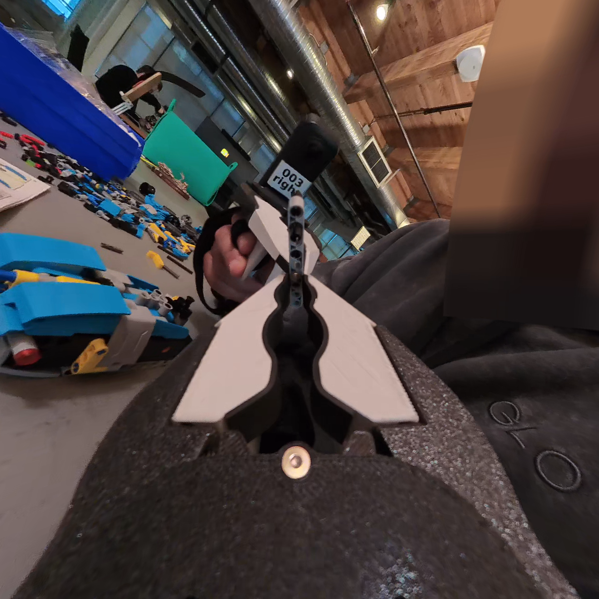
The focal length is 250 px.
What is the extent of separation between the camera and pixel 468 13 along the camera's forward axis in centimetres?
223.6

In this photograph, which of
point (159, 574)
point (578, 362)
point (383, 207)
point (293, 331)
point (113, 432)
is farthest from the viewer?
point (383, 207)

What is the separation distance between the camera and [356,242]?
402.9 centimetres

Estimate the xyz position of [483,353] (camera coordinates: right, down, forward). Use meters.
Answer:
(0.187, 0.055, 0.255)

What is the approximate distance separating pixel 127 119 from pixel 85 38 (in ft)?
2.413

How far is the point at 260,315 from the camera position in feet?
0.325

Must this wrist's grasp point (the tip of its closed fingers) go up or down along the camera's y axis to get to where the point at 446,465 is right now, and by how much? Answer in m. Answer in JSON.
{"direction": "down", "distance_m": 0.051}

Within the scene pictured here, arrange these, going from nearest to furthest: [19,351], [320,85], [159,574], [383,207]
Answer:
[159,574] < [19,351] < [320,85] < [383,207]

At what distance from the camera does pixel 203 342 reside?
0.285 feet

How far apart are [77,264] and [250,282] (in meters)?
0.134

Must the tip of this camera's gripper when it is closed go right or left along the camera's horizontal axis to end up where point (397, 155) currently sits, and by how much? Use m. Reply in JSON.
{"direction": "right", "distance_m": 1.635}

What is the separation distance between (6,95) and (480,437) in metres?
0.685

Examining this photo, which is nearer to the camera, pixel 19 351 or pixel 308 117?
pixel 19 351

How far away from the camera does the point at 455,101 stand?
9.617 feet

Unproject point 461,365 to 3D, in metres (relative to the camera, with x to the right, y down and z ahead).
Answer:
(0.160, 0.065, 0.249)

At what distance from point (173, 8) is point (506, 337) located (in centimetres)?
741.7

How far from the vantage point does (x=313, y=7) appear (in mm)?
3254

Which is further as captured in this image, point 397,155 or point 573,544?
point 397,155

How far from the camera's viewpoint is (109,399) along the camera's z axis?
0.522ft

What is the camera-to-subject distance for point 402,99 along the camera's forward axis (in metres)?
3.474

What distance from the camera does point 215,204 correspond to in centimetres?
353.4

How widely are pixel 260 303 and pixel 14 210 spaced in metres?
0.294

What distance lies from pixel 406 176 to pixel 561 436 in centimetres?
542.7

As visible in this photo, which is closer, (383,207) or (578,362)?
(578,362)

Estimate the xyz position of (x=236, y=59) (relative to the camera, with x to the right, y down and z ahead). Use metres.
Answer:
(-1.148, -4.388, 4.588)

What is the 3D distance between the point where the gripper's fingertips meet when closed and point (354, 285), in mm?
271

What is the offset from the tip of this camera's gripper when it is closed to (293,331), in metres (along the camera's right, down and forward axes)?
(-0.009, 0.062, 0.228)
